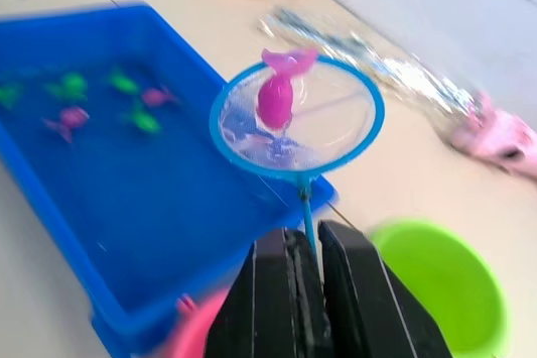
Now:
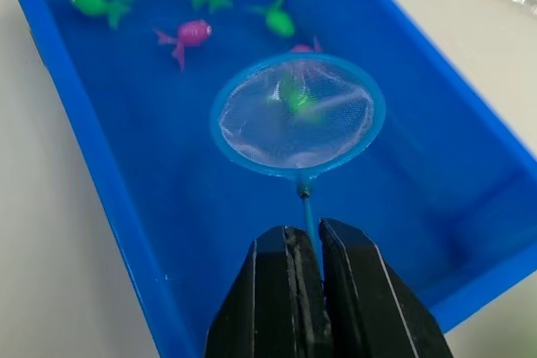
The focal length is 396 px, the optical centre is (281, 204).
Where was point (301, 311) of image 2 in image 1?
on the gripper
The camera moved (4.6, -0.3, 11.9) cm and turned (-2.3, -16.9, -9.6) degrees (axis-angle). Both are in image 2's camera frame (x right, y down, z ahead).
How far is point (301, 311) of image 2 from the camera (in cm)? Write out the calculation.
In image 1: it moves with the camera, so can't triangulate
Estimated depth ≈ 6.4 cm
